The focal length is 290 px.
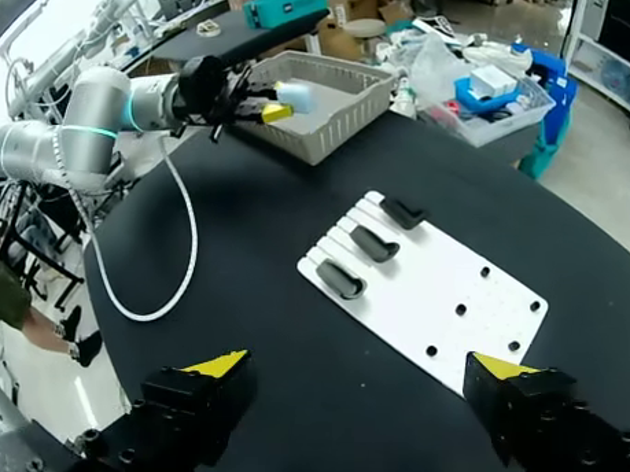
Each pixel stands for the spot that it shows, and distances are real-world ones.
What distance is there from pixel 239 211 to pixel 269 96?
191 millimetres

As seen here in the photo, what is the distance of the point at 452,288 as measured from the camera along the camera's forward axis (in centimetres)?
31.4

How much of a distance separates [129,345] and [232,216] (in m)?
0.29

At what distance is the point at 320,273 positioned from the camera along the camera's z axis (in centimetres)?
34.0

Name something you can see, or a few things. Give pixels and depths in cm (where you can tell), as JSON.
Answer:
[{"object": "box", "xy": [328, 111]}, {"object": "board", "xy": [450, 303], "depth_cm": 30.5}, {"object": "earbud case", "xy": [297, 98], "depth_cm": 34.3}, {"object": "stands", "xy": [357, 242], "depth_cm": 35.0}]

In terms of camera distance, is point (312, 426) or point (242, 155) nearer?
point (312, 426)

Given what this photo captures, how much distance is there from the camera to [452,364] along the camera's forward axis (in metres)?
0.27

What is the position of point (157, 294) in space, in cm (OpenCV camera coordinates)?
(-26.6, 9.2, 42.5)

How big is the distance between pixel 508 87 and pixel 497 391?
0.82m

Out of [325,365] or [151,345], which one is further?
[151,345]

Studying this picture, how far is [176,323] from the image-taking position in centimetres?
38.9

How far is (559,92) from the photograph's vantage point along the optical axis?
76.3cm

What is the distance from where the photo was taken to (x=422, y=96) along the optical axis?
67.9 cm

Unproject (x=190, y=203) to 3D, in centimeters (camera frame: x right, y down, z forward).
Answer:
(-23.8, -6.2, 51.2)

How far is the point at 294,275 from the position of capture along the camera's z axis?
0.38 meters

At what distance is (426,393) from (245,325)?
23.9cm

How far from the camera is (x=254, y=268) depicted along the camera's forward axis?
0.41 metres

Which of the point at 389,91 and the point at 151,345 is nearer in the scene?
the point at 151,345
